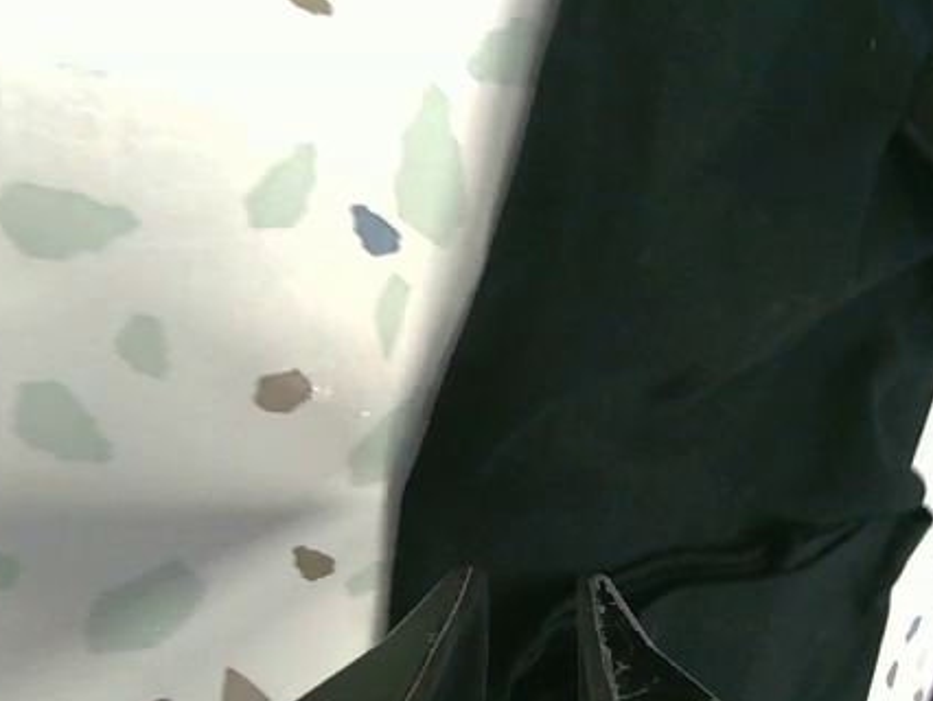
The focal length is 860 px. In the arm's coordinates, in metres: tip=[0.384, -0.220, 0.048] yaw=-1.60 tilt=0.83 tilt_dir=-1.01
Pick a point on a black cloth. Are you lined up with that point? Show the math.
Black cloth: pixel (730, 285)
Going straight down, the gripper lands at: (409, 508)
Gap right in the picture ≈ 0.096 m
Gap up in the picture ≈ 0.031 m
Picture right, in the arm's axes = (cos(yaw), sin(yaw)) = (cos(-1.60), sin(-1.60)) = (-0.029, -1.000)
Picture up, in the arm's axes = (-sin(yaw), cos(yaw)) = (1.000, -0.029)
Move = gap right · picture right + gap up · picture up = 0.096 · (-0.029, -1.000) + 0.031 · (1.000, -0.029) = (0.028, -0.097) m
Target = tip + move = (0.384, -0.220) + (0.028, -0.097) = (0.412, -0.317) m
Distance to move = √(0.028² + (-0.097)²) = 0.101 m
Lined up (within 0.02 m)? 0.101 ≥ 0.02, so no
